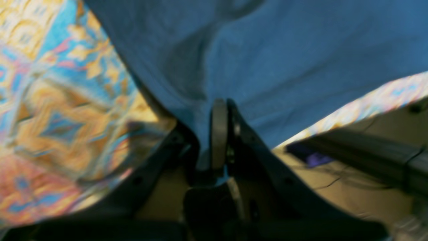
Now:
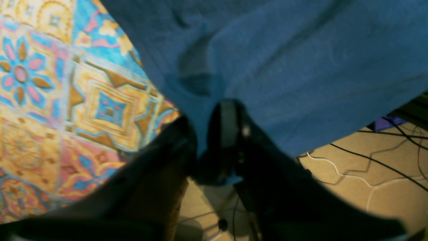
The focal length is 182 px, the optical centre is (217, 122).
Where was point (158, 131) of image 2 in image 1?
[112, 154]
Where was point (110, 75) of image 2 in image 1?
[69, 95]
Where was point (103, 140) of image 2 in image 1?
[43, 161]
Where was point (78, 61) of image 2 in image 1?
[37, 77]
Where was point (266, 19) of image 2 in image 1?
[220, 68]
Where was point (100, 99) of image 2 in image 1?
[51, 117]
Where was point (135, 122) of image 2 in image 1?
[89, 143]
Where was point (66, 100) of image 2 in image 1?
[13, 114]
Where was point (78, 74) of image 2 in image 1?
[33, 89]
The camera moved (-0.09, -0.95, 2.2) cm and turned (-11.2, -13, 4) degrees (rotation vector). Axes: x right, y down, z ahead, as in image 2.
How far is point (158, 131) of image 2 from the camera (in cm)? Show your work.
Same point in image 1: (112, 154)
Lens distortion: small
Corrected for the turn = (112, 154) rotated by (11.2, 13, -4) degrees = (164, 122)
Disparity in y = 122 - 131 = -9 px, too small to triangulate
Estimated depth ≈ 19.5 cm
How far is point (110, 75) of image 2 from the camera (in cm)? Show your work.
Same point in image 1: (69, 95)
Lens distortion: small
Corrected for the turn = (69, 95) rotated by (11.2, 13, -4) degrees = (121, 72)
Disparity in x = 121 - 110 = 11 px
Pixels from centre = 121 - 217 = -96 px
Depth = (focal length × move right - pixels from centre × move ahead) / disparity = (182 × (-0.09) - (-96) × 2.2) / 11 = (-16.38 - (-211.2)) / 11 = 194.82 / 11 = 17.7 cm
